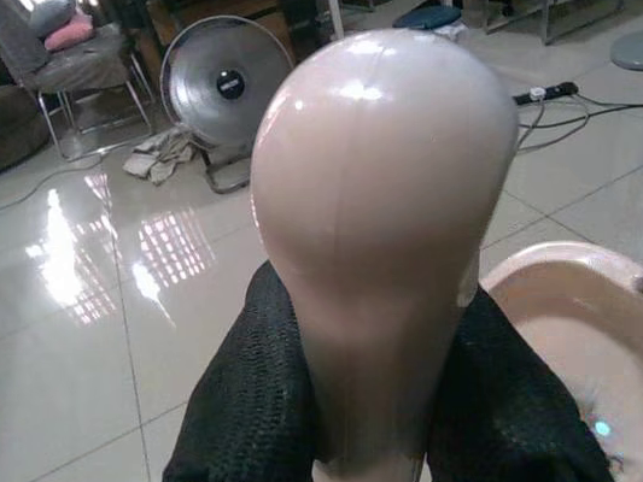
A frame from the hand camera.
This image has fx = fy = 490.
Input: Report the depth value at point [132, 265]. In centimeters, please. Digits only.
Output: 131.7
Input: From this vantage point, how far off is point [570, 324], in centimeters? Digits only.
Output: 50.5
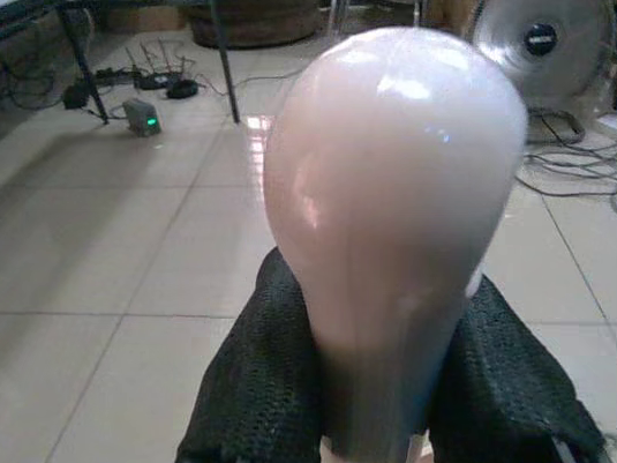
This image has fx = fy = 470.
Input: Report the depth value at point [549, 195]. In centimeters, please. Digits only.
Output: 116.2
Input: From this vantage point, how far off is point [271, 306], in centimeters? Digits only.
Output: 6.7
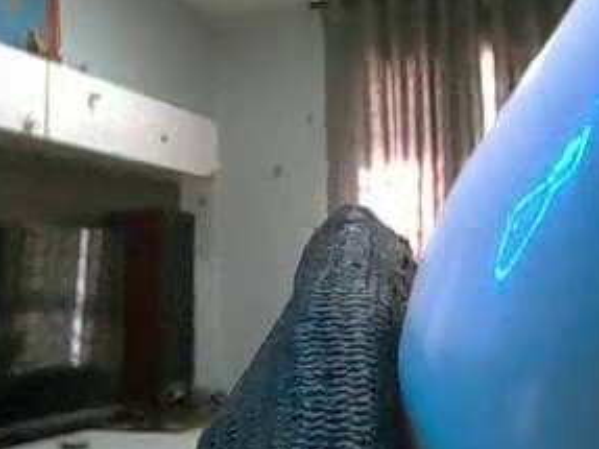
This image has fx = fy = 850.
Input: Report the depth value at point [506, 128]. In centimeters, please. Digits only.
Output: 7.2
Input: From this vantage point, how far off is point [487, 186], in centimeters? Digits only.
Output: 7.0
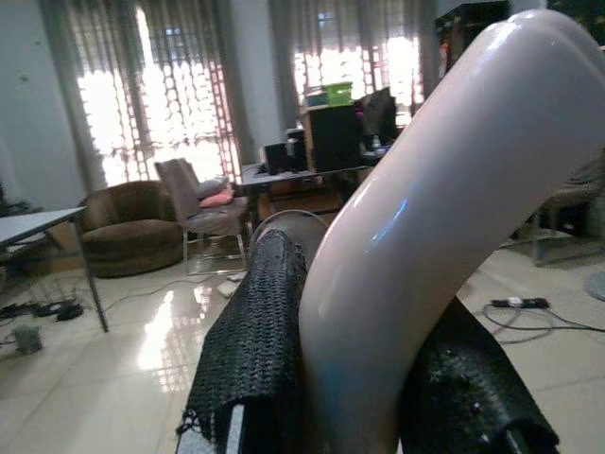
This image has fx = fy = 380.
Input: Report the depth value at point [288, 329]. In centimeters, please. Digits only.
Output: 6.2
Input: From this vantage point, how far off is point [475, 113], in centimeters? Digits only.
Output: 6.1
